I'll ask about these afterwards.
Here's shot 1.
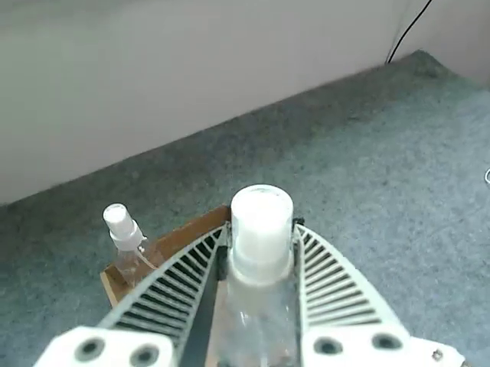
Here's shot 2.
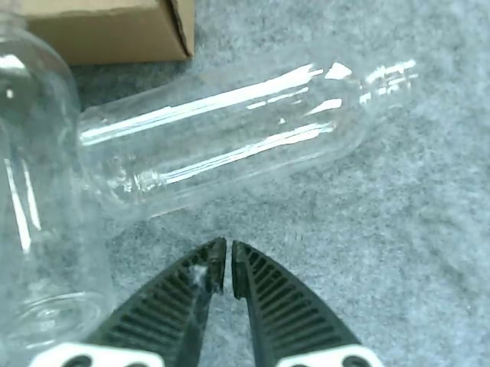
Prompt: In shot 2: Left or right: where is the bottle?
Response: Left.

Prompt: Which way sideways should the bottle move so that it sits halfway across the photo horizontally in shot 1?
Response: Right.

